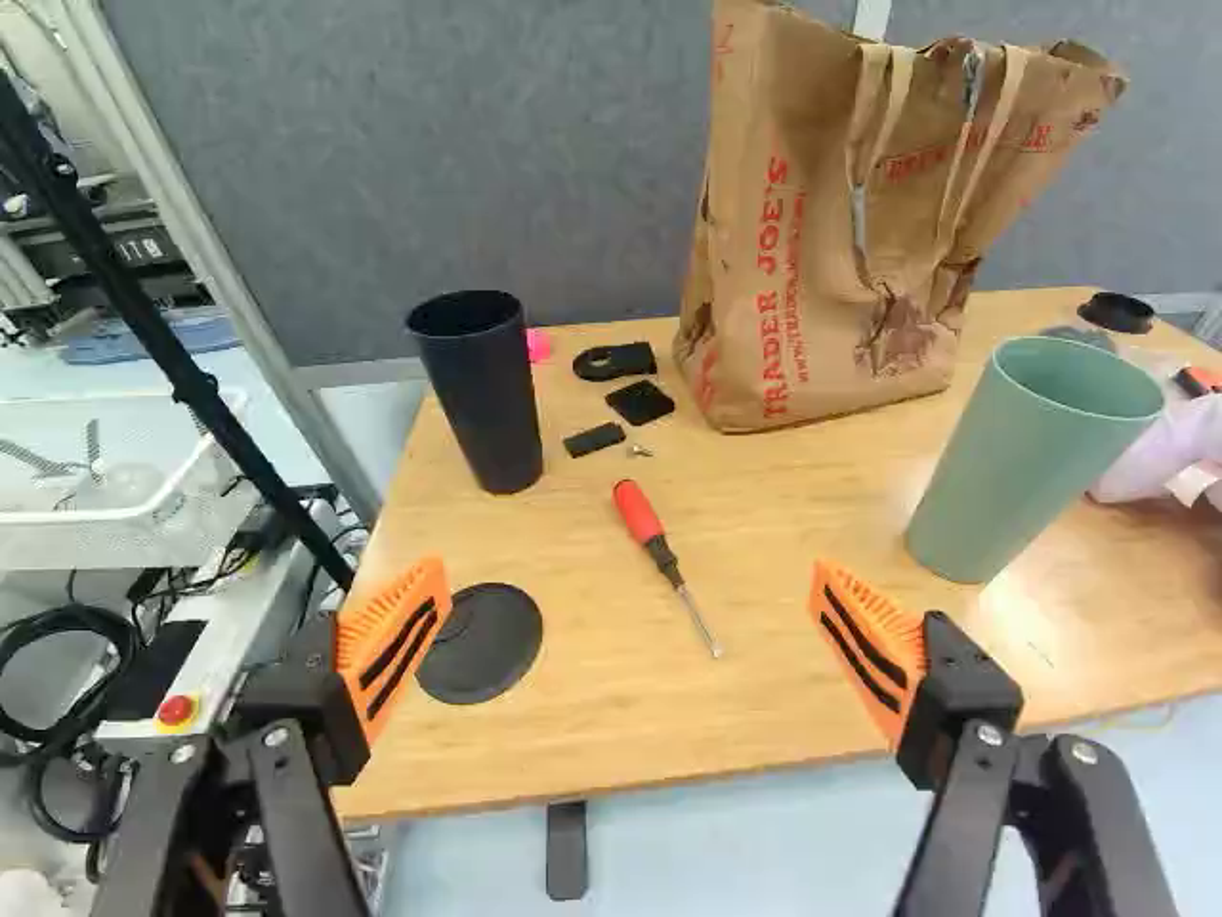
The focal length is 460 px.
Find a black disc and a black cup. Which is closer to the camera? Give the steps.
Black disc: pixel (482, 646), depth ≈ 32.8 cm
Black cup: pixel (482, 394), depth ≈ 36.3 cm
Comparison: 32.8 < 36.3
Closer to the camera: black disc
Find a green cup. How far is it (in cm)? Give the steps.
Location: (1032, 459)
Opposite edges: (972, 392), (1076, 499)
Size in pixels = √((1076 − 972)² + (499 − 392)²) = 149 px
Physical size ≈ 8.8 cm
Depth = focal length × physical size / size in pixels = 460 × 8.8 / 149 = 27.2 cm
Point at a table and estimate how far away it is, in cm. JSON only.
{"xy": [575, 734], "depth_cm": 28.5}
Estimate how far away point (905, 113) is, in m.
0.362
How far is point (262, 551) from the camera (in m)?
0.648
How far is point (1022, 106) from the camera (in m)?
0.367
